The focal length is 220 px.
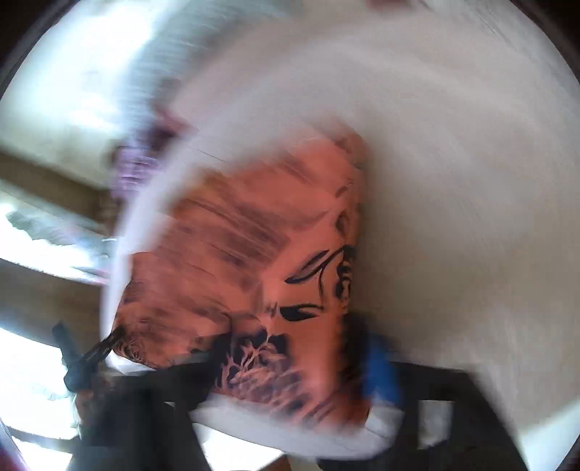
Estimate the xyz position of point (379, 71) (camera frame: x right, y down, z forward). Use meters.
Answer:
(0.126, -0.271, 0.236)

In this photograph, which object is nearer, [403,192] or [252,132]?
[403,192]

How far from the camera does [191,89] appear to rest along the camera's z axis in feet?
1.35

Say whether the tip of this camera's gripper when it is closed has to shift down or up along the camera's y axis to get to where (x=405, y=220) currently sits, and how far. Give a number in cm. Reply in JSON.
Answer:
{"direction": "up", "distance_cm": 6.3}

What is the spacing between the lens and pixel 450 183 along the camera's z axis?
14.9cm

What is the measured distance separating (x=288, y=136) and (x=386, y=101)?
0.14 metres

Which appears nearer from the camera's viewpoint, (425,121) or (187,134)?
(425,121)

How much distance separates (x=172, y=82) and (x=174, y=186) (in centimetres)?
27.4

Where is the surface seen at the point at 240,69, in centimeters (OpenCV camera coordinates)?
(-12.3, -42.4, 37.9)

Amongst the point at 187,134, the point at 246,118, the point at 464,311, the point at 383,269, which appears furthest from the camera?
the point at 187,134

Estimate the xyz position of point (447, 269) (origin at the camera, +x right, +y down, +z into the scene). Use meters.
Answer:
(0.111, 0.011, 0.137)

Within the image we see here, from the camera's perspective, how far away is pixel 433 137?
16.5cm

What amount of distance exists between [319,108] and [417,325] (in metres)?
0.29

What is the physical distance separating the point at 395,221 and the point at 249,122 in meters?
0.33

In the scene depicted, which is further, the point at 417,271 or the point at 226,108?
the point at 226,108

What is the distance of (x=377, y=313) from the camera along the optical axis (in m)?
0.15

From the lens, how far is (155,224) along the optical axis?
42.7 cm

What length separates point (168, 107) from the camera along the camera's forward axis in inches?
17.66

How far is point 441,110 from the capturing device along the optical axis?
6.58 inches

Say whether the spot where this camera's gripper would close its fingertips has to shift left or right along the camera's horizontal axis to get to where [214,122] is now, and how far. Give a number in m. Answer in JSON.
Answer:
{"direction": "left", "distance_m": 0.199}

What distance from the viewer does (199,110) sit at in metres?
0.47

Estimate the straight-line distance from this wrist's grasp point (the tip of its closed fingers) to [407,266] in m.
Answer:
0.09

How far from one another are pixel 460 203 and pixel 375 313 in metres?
0.11

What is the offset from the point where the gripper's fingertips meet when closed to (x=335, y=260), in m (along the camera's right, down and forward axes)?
(0.025, -0.033, 0.013)

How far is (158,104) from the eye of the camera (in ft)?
1.34

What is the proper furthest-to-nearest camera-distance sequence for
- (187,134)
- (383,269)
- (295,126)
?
(187,134) > (295,126) > (383,269)

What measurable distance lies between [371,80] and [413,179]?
0.637 ft
